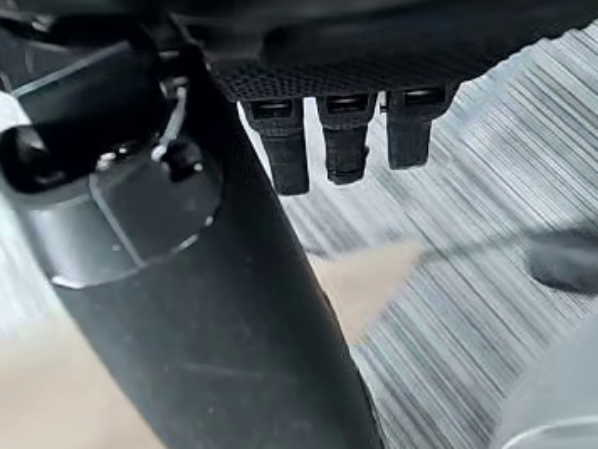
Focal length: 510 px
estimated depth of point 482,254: 60 cm
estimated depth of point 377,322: 68 cm
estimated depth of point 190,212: 6 cm
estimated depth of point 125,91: 6 cm
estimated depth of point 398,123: 14 cm
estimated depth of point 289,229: 7 cm
